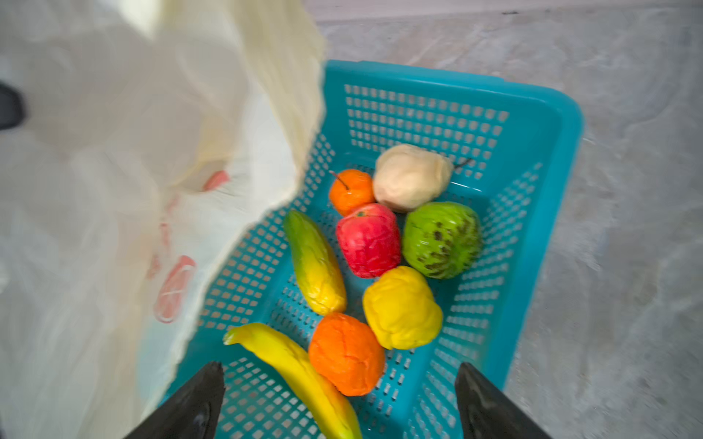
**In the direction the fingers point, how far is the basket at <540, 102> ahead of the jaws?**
15.4 cm.

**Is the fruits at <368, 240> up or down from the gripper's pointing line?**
Down.

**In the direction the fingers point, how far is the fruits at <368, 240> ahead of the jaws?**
14.2 cm.

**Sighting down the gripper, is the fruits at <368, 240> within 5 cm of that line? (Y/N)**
Y.

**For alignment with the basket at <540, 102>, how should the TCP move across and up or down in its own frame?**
Right by 16.1 cm; up by 8.6 cm.

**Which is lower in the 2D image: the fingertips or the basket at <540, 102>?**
The fingertips.

